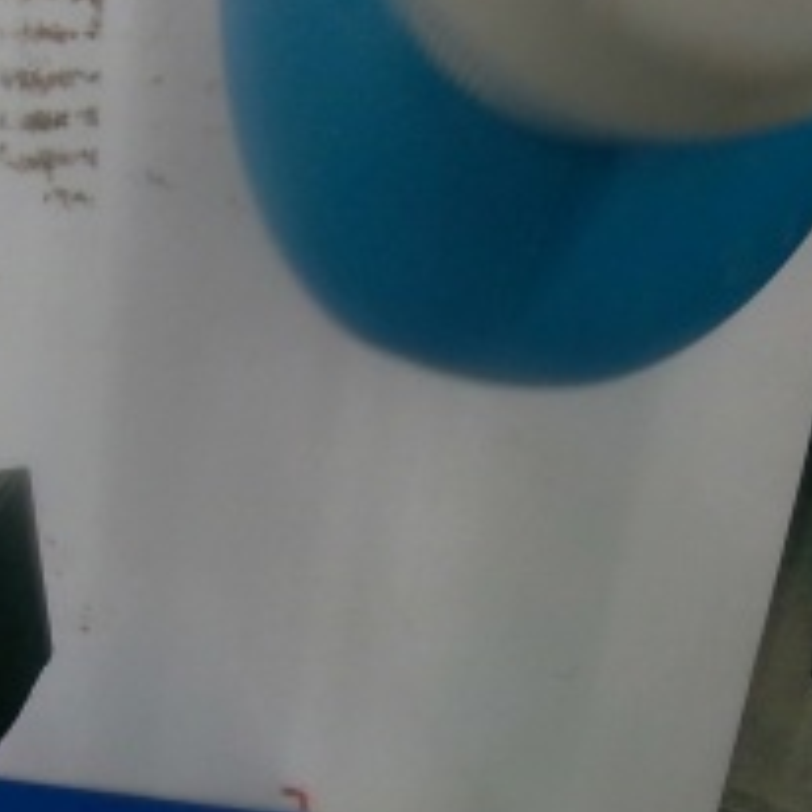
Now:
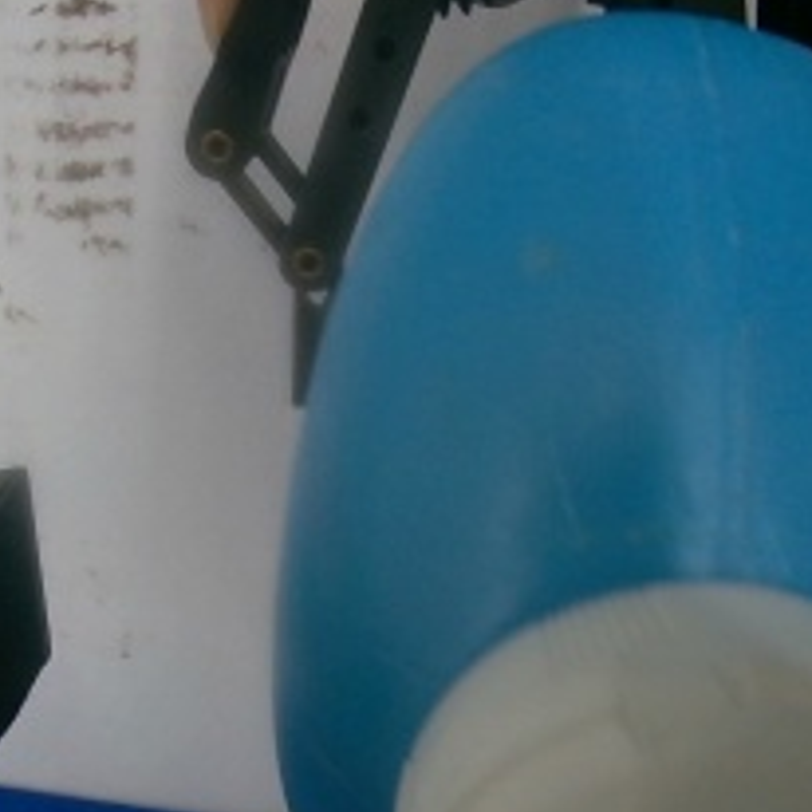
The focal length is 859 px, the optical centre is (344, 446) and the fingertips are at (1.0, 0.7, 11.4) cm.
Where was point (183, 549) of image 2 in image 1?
[148, 517]
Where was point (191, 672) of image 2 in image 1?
[155, 646]
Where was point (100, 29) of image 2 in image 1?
out of view
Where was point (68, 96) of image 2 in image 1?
[32, 43]
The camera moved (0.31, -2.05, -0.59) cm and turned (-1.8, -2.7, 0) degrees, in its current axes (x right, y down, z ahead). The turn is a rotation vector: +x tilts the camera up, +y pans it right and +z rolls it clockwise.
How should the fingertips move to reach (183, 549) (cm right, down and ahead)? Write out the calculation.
In image 1: (148, 517)
Lens distortion: small
Corrected for the turn = (148, 517) rotated by (1.8, 2.7, 0) degrees = (191, 489)
Disparity in y = 489 − 549 = -60 px
Pixels from centre = 489 − 446 = 43 px
Depth = (focal length × move down − pixels from centre × move ahead) ÷ disparity = (859 × (-2.05) − 43 × (-0.59)) ÷ (-60) = (-1760.95 − (-25.37)) ÷ (-60) = -1735.58 ÷ (-60) = 28.9 cm
Right of the camera = (x − centre x) × depth ÷ focal length = (183 − 344) × 28.9 ÷ 859 = -5.4 cm
Down from the camera = (y − centre y) × depth ÷ focal length = (549 − 446) × 28.9 ÷ 859 = 3.5 cm
From the fingertips = (right, down, depth) − fingertips = (-5.4, 3.5, 28.9) − (1.0, 0.7, 11.4) = (-6.4, 2.8, 17.5) cm
Between the fingers? no
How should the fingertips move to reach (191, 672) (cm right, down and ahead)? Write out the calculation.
In image 1: (155, 646)
Lens distortion: small
Corrected for the turn = (155, 646) rotated by (1.8, 2.7, 0) degrees = (198, 616)
Disparity in y = 616 − 672 = -56 px
Pixels from centre = 616 − 446 = 170 px
Depth = (focal length × move down − pixels from centre × move ahead) ÷ disparity = (859 × (-2.05) − 170 × (-0.59)) ÷ (-56) = (-1760.95 − (-100.3)) ÷ (-56) = -1660.65 ÷ (-56) = 29.7 cm
Right of the camera = (x − centre x) × depth ÷ focal length = (191 − 344) × 29.7 ÷ 859 = -5.3 cm
Down from the camera = (y − centre y) × depth ÷ focal length = (672 − 446) × 29.7 ÷ 859 = 7.8 cm
From the fingertips = (right, down, depth) − fingertips = (-5.3, 7.8, 29.7) − (1.0, 0.7, 11.4) = (-6.3, 7.1, 18.3) cm
Between the fingers? no
